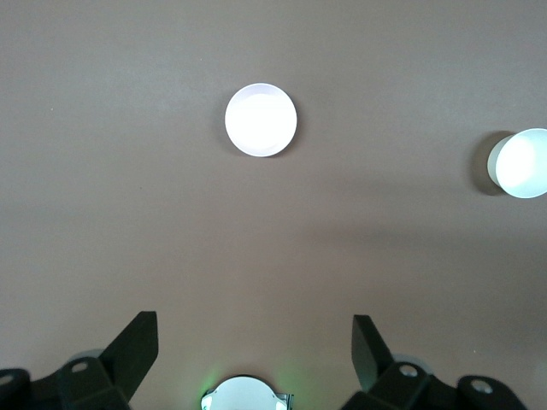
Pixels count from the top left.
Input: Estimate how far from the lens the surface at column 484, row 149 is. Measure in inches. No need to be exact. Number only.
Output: 23
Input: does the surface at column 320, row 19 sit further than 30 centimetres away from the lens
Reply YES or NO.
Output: YES
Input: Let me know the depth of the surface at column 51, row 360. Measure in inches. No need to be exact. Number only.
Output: 28
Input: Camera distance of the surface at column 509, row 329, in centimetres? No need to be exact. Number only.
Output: 67
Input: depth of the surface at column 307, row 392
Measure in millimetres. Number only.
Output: 711
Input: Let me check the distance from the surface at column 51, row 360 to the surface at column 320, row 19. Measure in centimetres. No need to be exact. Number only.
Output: 87
